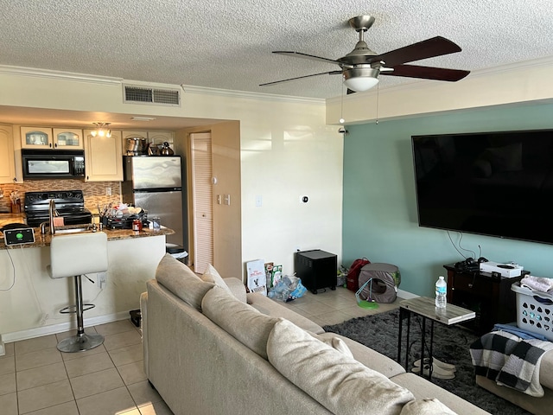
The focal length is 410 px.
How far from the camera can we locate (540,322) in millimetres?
3033

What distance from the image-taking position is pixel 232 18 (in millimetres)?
2385

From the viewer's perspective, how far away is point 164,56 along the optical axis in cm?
321

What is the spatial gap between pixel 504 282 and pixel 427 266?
3.82ft

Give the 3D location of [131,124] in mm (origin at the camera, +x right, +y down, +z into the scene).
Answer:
(-1884, -1085, 5359)

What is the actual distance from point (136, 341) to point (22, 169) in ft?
10.8

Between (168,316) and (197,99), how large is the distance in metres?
2.73

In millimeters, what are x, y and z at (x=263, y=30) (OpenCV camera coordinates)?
(-84, -1112, 2592)

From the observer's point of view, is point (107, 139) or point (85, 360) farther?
point (107, 139)

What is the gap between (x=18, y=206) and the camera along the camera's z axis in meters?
5.91

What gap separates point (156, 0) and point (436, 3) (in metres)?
1.46

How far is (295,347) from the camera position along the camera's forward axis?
63.3 inches

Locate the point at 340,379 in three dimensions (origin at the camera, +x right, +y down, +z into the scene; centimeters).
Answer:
(22, 59, 140)

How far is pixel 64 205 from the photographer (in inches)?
239

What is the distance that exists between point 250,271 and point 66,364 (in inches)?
88.6

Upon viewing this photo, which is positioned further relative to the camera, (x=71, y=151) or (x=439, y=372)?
(x=71, y=151)

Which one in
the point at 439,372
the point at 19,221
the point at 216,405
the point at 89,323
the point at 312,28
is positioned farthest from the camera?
the point at 19,221

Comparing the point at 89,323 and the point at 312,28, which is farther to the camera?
the point at 89,323

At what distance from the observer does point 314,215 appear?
5605mm

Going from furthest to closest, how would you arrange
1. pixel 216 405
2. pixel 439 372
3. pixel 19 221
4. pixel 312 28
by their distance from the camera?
pixel 19 221 → pixel 439 372 → pixel 312 28 → pixel 216 405

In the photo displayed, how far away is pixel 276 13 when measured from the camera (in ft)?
7.57

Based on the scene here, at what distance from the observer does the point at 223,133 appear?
526 centimetres

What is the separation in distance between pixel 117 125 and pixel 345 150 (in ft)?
10.3
